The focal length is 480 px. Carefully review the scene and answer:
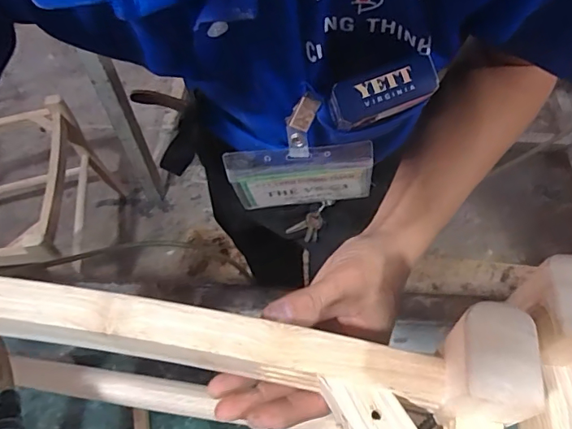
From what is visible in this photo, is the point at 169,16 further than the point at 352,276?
No

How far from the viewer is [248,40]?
0.818 feet

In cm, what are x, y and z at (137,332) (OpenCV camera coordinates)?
(-7.5, 6.0, 24.8)

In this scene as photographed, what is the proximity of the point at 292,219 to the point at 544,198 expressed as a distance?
4.589ft

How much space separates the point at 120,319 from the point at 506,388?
0.606ft

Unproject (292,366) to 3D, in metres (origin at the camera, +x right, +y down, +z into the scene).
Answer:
(0.004, 0.073, 0.233)

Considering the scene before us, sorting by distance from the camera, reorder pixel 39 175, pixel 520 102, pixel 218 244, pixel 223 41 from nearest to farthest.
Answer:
1. pixel 223 41
2. pixel 520 102
3. pixel 39 175
4. pixel 218 244

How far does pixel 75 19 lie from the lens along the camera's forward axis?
271 mm

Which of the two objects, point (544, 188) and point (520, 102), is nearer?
point (520, 102)

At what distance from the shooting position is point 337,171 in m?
0.337

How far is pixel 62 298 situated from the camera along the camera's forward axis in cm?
26.0

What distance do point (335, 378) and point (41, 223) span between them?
106.1 centimetres

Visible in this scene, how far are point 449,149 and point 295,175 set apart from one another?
118mm

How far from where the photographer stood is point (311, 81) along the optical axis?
265mm

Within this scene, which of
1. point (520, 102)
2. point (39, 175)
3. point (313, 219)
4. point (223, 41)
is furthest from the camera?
point (39, 175)

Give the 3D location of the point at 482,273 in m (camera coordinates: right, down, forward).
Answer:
(0.571, 0.171, 1.355)

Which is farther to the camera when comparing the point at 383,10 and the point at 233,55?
the point at 233,55

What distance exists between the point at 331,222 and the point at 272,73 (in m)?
0.357

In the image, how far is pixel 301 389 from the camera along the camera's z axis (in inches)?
10.62

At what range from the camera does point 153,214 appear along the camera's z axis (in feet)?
5.336

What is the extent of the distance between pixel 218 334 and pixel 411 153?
0.210 meters

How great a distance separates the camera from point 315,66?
0.841ft

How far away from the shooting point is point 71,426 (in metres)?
0.628
